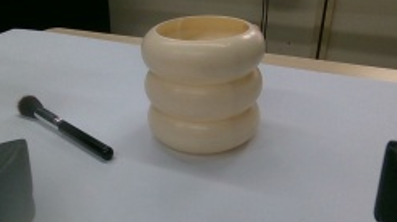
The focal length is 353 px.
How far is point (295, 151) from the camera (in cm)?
30.2
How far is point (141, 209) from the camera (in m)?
0.251
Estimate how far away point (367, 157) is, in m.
0.289
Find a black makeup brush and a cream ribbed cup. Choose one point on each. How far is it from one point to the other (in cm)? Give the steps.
Black makeup brush: pixel (65, 128), depth ≈ 33.5 cm
Cream ribbed cup: pixel (203, 83), depth ≈ 26.8 cm
Gap in the image plane ≈ 13.0 cm
Depth gap = 33.5 − 26.8 = 6.7 cm
Straight-line distance = √(gap in the image plane² + depth gap²) = √(13.0² + 6.7²) = 14.6 cm
